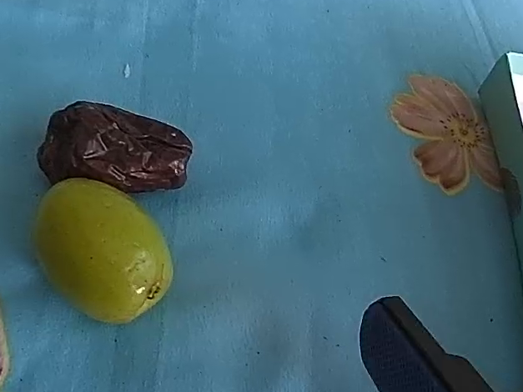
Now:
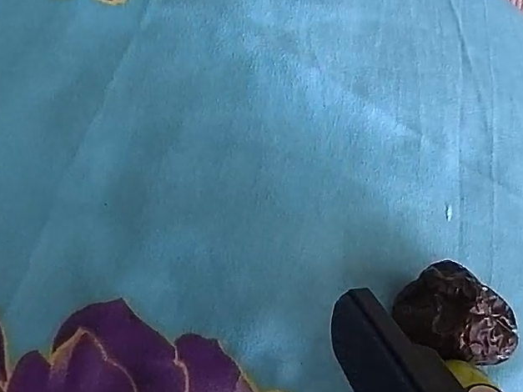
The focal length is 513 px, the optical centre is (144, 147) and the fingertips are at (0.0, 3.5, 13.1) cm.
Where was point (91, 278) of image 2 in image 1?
out of view
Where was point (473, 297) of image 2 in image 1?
[84, 120]
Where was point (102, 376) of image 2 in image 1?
out of view
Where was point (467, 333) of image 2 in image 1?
[77, 151]
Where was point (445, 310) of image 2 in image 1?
[56, 139]
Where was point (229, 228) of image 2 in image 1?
out of view
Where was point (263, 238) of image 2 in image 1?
out of view
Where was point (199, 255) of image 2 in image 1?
out of view
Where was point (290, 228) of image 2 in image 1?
out of view
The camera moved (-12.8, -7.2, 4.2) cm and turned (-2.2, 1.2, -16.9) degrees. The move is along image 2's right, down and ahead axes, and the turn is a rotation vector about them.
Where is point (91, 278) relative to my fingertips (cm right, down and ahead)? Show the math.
In image 1: out of view, so can't triangulate
Depth ≈ 14.0 cm
Right of the camera = (x − centre x) × depth ÷ focal length = (91 − 144) × 14.0 ÷ 513 = -1.4 cm
Down from the camera = (y − centre y) × depth ÷ focal length = (278 − 147) × 14.0 ÷ 513 = 3.6 cm
From the fingertips = (right, down, depth) − fingertips = (-1.4, 3.6, 14.0) − (0.0, 3.5, 13.1) = (-1.4, 0.1, 0.9) cm
Between the fingers? maybe
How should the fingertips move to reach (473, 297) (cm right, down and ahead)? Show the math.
In image 1: (84, 120)
Lens distortion: too large to triangulate
Depth ≈ 13.7 cm
Right of the camera ≈ 10.7 cm
Down from the camera ≈ 4.9 cm
From the fingertips = (right, down, depth) − fingertips = (10.7, 4.9, 13.7) − (0.0, 3.5, 13.1) = (10.7, 1.4, 0.6) cm
Between the fingers? no
